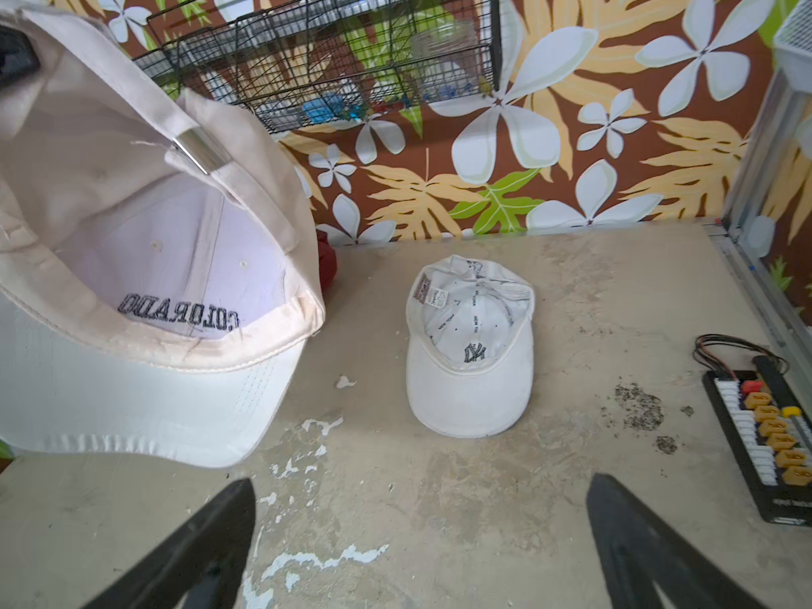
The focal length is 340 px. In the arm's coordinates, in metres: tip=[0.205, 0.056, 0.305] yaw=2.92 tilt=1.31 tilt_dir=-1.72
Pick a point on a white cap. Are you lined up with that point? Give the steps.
White cap: pixel (470, 303)
Going straight down, the gripper lands: below the image
Offset right in the image ≈ 0.013 m
Offset up in the image ≈ 0.358 m
Image right, in the arm's axes = (cos(yaw), sin(yaw)) = (cos(2.92), sin(2.92)) = (-0.976, 0.220)
Image up, in the arm's axes = (-sin(yaw), cos(yaw)) = (-0.220, -0.976)
Move = offset right * image right + offset up * image up = 0.013 * (-0.976, 0.220) + 0.358 * (-0.220, -0.976) = (-0.091, -0.347) m
New position = tip + move = (0.205, 0.056) + (-0.091, -0.347) = (0.114, -0.291) m
Distance to move = sqrt((-0.091)^2 + (-0.347)^2) = 0.359 m
Lined up (within 0.02 m)? 0.359 >= 0.02, so no
